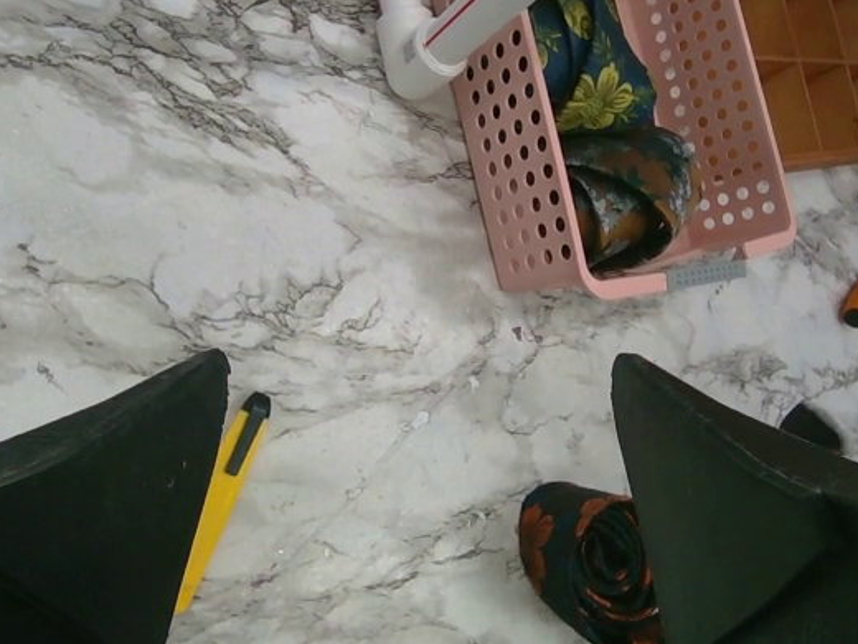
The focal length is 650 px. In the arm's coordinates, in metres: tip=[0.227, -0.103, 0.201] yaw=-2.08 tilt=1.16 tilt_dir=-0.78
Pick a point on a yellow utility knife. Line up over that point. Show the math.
Yellow utility knife: pixel (246, 435)
Spot straight below the gripper: (223, 394)
Error right in the picture ≈ 0.009 m
Error up in the picture ≈ -0.019 m
Picture right, in the arm's axes = (cos(yaw), sin(yaw)) = (cos(-2.08), sin(-2.08)) = (-0.487, -0.873)
Picture up, in the arm's axes = (-sin(yaw), cos(yaw)) = (0.873, -0.487)
Move = error right × picture right + error up × picture up = 0.009 × (-0.487, -0.873) + (-0.019) × (0.873, -0.487) = (-0.021, 0.001) m
Goal = tip + move = (0.227, -0.103) + (-0.021, 0.001) = (0.206, -0.102) m
Length of the move = √((-0.021)² + 0.001²) = 0.021 m
Lined up before the move (within 0.02 m)? 0.021 ≥ 0.02, so no
